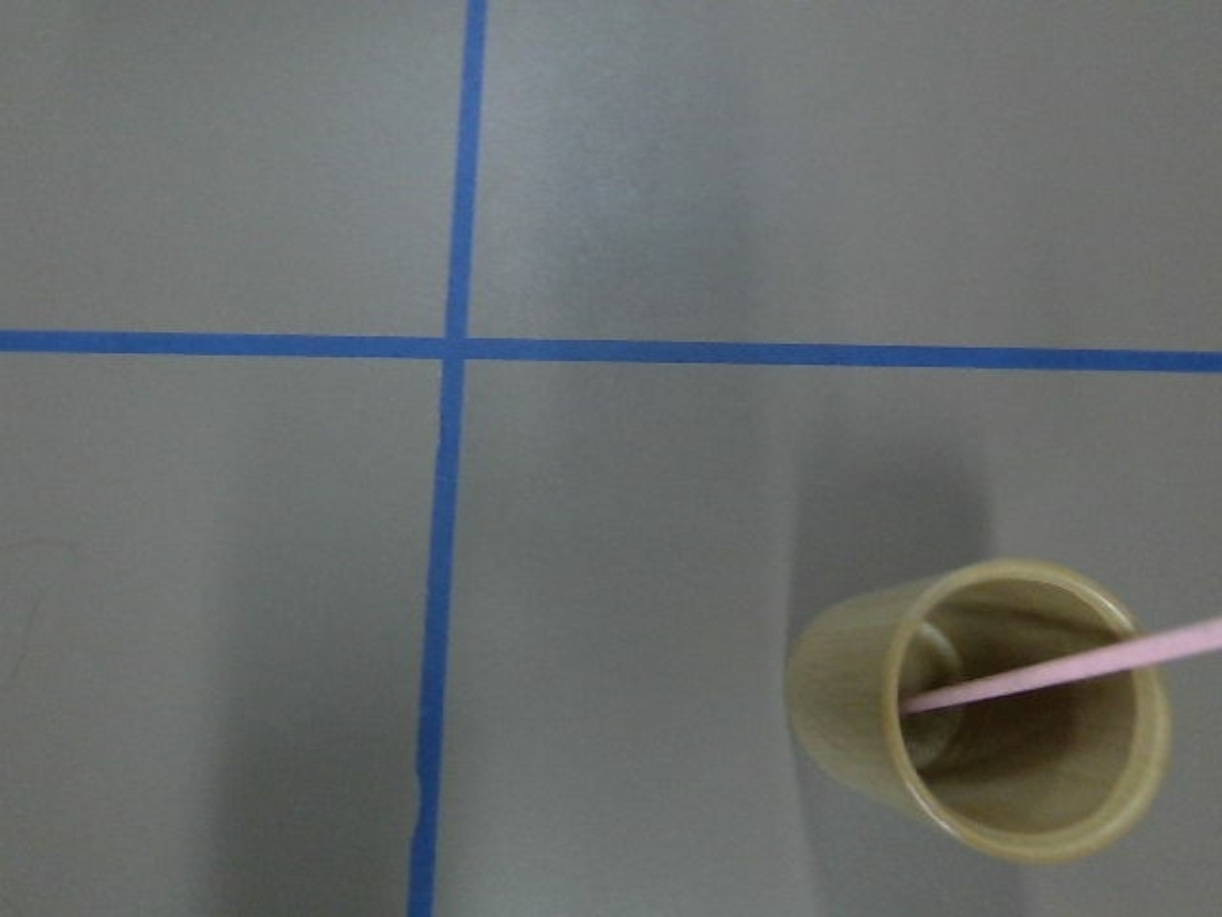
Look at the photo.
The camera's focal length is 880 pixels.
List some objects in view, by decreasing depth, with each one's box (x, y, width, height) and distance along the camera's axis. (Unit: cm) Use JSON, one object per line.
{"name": "beige cup", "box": [787, 560, 383, 304], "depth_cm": 27.9}
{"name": "pink stick", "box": [901, 617, 321, 97], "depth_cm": 23.4}

